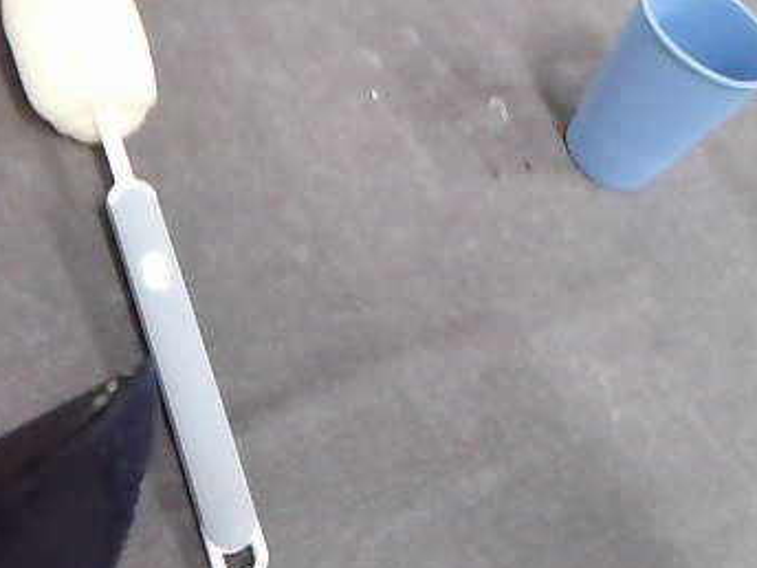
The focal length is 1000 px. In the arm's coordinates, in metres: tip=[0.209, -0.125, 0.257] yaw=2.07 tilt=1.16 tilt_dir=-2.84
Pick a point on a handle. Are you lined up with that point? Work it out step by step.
Handle: at (227, 520)
Spot straight below the gripper: below the image
Offset right in the image ≈ 0.003 m
Offset up in the image ≈ 0.086 m
Image right, in the arm's axes = (cos(yaw), sin(yaw)) = (cos(2.07), sin(2.07)) = (-0.479, 0.878)
Image up, in the arm's axes = (-sin(yaw), cos(yaw)) = (-0.878, -0.479)
Move = offset right × image right + offset up × image up = 0.003 × (-0.479, 0.878) + 0.086 × (-0.878, -0.479) = (-0.077, -0.039) m
New position = tip + move = (0.209, -0.125) + (-0.077, -0.039) = (0.132, -0.164) m
Distance to move = √((-0.077)² + (-0.039)²) = 0.086 m
Lined up (within 0.02 m)? 0.086 ≥ 0.02, so no
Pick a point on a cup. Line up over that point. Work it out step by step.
Cup: at (711, 36)
Spot straight below the gripper: below the image
Offset right in the image ≈ 0.194 m
Offset up in the image ≈ 0.358 m
Image right, in the arm's axes = (cos(yaw), sin(yaw)) = (cos(2.07), sin(2.07)) = (-0.479, 0.878)
Image up, in the arm's axes = (-sin(yaw), cos(yaw)) = (-0.878, -0.479)
Move = offset right × image right + offset up × image up = 0.194 × (-0.479, 0.878) + 0.358 × (-0.878, -0.479) = (-0.407, -0.001) m
New position = tip + move = (0.209, -0.125) + (-0.407, -0.001) = (-0.198, -0.126) m
Distance to move = √((-0.407)² + (-0.001)²) = 0.407 m
Lined up before moving (within 0.02 m)? 0.407 ≥ 0.02, so no
